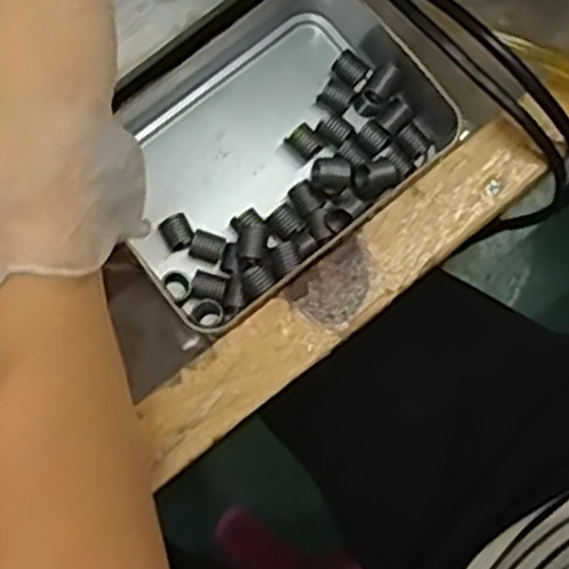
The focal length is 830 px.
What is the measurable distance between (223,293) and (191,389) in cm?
4.1

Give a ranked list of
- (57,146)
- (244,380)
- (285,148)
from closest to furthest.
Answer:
(57,146) → (244,380) → (285,148)

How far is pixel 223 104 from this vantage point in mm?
340

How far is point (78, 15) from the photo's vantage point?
0.223m

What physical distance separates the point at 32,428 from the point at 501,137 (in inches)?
8.29

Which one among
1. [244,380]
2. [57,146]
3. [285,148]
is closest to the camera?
[57,146]

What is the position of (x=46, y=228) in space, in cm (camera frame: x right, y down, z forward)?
(-6.2, -1.5, 21.1)

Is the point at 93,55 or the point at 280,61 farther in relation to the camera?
the point at 280,61

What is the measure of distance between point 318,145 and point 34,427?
6.59 inches

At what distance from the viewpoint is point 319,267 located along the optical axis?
311 millimetres

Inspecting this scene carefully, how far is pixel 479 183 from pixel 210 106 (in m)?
0.112

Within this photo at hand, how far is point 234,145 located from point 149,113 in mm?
37

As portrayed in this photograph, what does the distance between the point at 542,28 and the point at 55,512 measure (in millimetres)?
277

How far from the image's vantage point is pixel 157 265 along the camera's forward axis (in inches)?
12.85

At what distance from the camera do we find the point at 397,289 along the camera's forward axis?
0.311m

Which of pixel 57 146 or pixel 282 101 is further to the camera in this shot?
pixel 282 101

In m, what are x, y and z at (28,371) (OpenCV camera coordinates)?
(-0.068, 0.023, 0.214)

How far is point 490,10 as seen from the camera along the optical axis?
1.166 ft

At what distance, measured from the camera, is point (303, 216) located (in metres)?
0.328

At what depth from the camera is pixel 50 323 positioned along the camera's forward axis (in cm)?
22.2

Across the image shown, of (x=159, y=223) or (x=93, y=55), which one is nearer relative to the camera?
(x=93, y=55)

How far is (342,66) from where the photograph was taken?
13.36 inches

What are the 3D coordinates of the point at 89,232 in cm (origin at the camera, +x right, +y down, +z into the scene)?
(-5.3, -1.4, 22.1)
